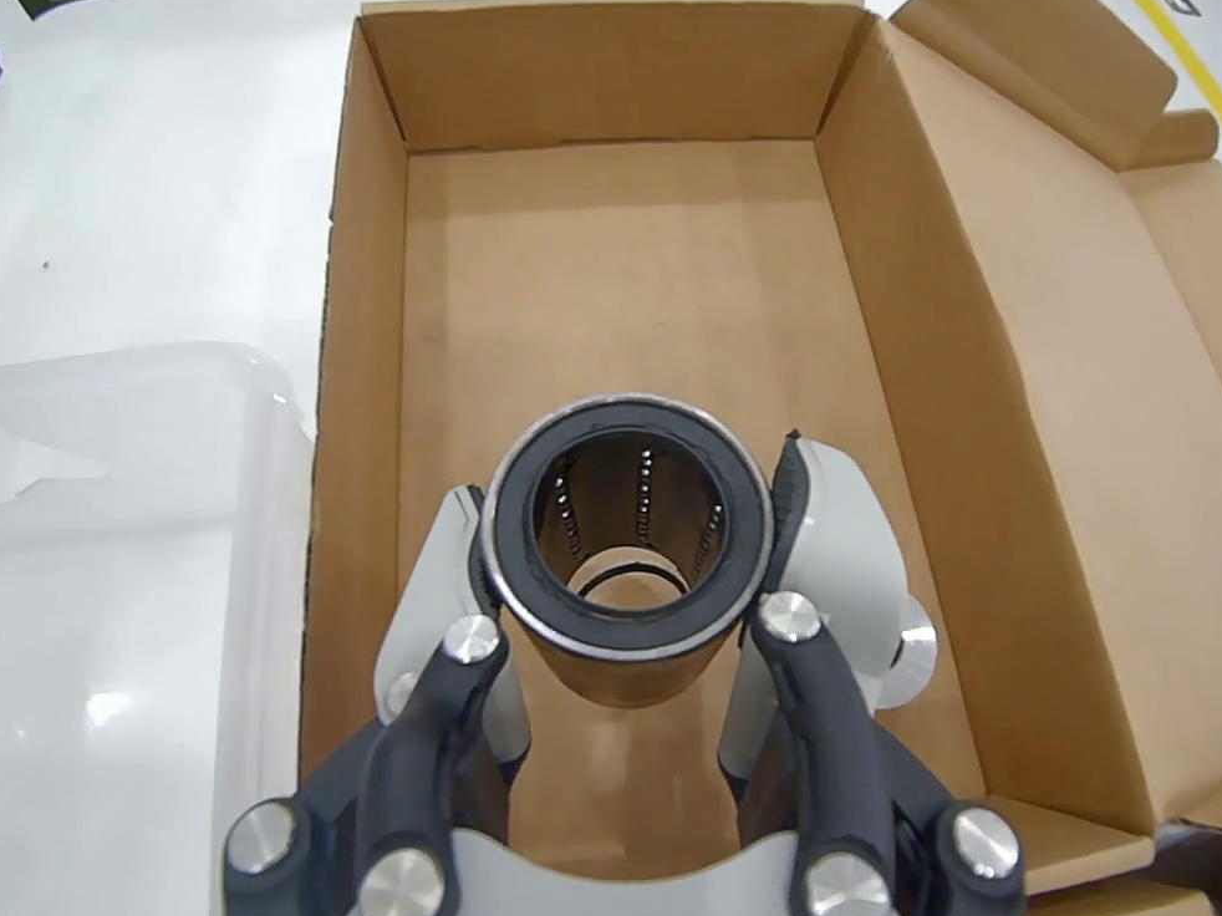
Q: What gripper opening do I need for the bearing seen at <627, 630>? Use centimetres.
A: 5.1cm.
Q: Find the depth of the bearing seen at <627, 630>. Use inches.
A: 3.9in.
